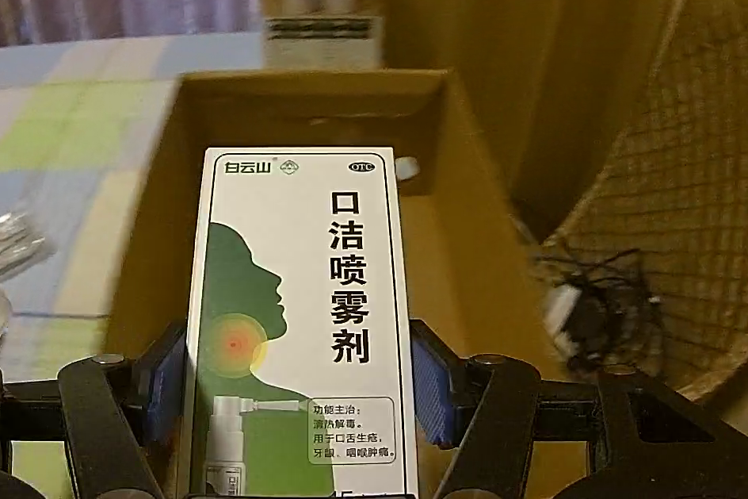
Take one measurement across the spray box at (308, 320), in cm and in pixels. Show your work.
Real size: about 5.0 cm
Edges: (187, 324), (408, 318)
Apparent size = sqrt((408 - 187)^2 + (324 - 318)^2) = 221 px
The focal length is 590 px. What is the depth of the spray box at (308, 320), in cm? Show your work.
Distance = focal length * real size / apparent size = 590 * 5.0 / 221 = 13.3 cm
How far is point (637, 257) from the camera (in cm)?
76.0
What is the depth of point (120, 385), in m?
0.095
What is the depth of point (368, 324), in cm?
13.0
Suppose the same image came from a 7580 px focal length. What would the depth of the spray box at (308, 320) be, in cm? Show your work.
Distance = focal length * real size / apparent size = 7580 * 5.0 / 221 = 171.5 cm
